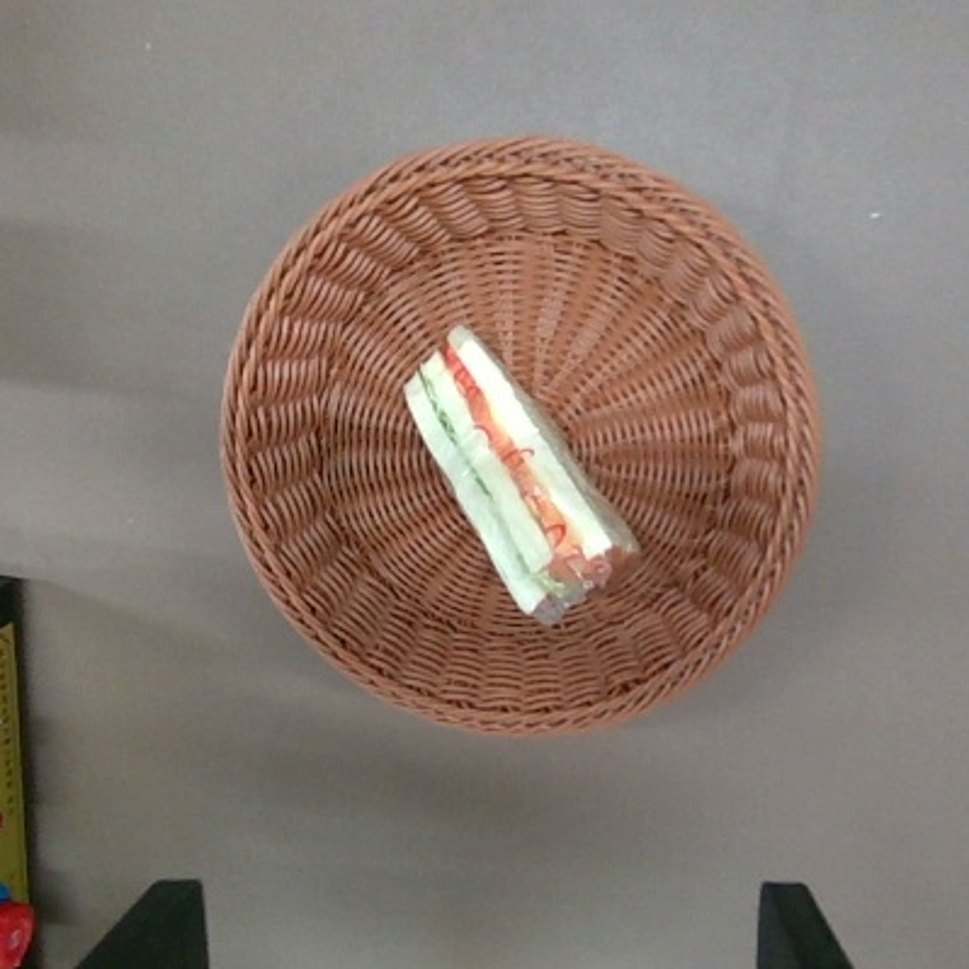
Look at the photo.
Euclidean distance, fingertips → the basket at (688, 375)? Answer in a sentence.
The Euclidean distance from the gripper fingertips to the basket at (688, 375) is 37.1cm.
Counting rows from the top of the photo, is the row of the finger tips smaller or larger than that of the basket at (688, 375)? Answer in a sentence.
The row number is larger for the finger tips.
